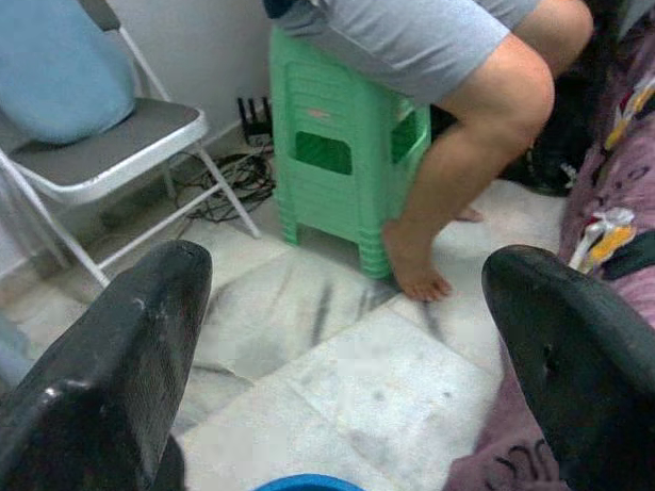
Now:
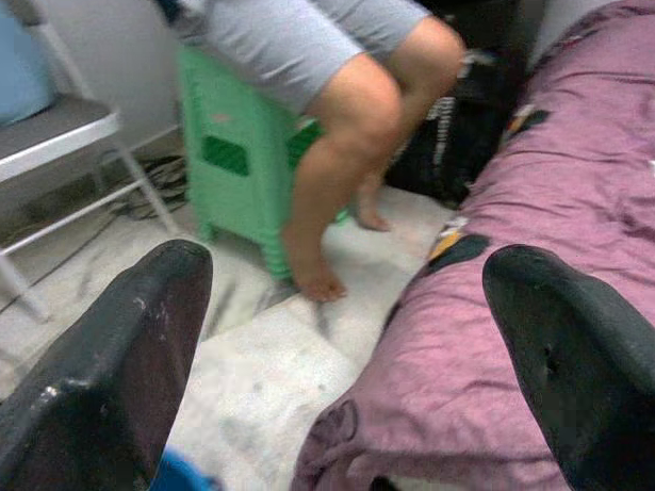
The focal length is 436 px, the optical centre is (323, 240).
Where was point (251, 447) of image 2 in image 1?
[387, 462]
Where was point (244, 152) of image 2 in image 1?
[344, 148]
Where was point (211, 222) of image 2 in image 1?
[297, 222]
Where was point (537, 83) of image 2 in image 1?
[651, 51]
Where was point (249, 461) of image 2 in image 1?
[388, 477]
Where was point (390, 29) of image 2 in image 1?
[514, 2]
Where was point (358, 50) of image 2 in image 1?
[507, 30]
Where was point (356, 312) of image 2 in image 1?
[466, 312]
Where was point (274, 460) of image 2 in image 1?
[414, 475]
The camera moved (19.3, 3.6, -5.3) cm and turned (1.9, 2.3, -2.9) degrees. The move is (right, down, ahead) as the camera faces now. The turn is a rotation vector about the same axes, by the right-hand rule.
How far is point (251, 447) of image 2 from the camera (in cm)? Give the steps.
Match in image 1: (387, 462)
Lens distortion: small
With the camera's turn undone = (387, 462) rotated by (-1.9, -2.3, 2.9) degrees = (358, 482)
Parallax in x = 358 - 251 = 107 px
Pixels from centre = 358 - 323 = 35 px
Depth = (focal length * move right - pixels from centre * move ahead) / parallax = (436 * 19.3 - 35 * (-5.3)) / 107 = (8414.8 - (-185.5)) / 107 = 8600.3 / 107 = 80.4 cm
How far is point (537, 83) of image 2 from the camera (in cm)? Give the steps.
Match in image 1: (651, 51)
Lens distortion: small
With the camera's turn undone = (651, 51) rotated by (-1.9, -2.3, 2.9) degrees = (629, 89)
Parallax in x = 629 - 537 = 92 px
Pixels from centre = 629 - 323 = 306 px
Depth = (focal length * move right - pixels from centre * move ahead) / parallax = (436 * 19.3 - 306 * (-5.3)) / 92 = (8414.8 - (-1621.8)) / 92 = 10036.6 / 92 = 109.1 cm
